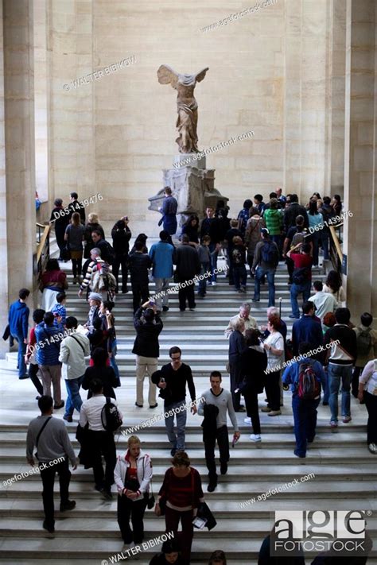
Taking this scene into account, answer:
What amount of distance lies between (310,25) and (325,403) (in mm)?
15566

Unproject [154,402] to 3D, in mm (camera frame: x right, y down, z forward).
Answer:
(-539, 1915, 15836)

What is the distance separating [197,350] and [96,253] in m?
2.64

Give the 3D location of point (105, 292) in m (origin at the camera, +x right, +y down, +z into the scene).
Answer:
(-1.51, 0.17, 18.00)

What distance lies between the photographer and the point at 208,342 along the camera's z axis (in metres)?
19.2

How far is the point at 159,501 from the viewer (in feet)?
37.6

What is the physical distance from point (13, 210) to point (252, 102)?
1246cm

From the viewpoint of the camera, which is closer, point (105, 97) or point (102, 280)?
point (102, 280)

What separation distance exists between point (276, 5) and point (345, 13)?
3478 mm

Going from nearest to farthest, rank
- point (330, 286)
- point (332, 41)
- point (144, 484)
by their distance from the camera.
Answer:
point (144, 484) → point (330, 286) → point (332, 41)

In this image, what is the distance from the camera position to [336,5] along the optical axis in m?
27.0

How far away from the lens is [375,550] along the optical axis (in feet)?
40.8

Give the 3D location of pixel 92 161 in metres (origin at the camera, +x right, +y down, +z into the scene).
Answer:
(-2.87, -3.62, 29.73)

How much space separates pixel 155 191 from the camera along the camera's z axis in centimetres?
3041

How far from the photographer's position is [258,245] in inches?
784

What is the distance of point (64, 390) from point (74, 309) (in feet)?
11.7

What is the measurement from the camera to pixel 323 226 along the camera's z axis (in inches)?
860

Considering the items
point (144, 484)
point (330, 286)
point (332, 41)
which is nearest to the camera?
point (144, 484)

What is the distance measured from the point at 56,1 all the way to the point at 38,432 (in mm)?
18445

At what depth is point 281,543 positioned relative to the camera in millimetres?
10086

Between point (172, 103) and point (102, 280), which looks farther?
point (172, 103)

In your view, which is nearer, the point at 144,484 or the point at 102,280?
the point at 144,484

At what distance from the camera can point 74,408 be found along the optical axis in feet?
50.2
